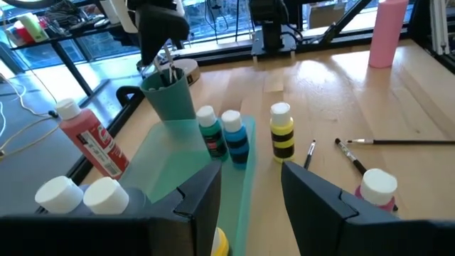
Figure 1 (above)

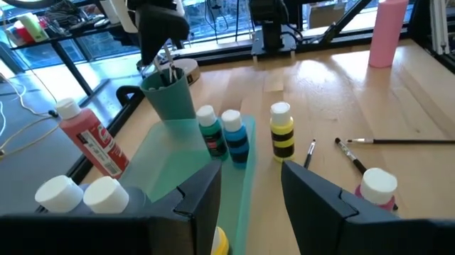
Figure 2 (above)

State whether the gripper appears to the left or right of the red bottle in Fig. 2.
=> right
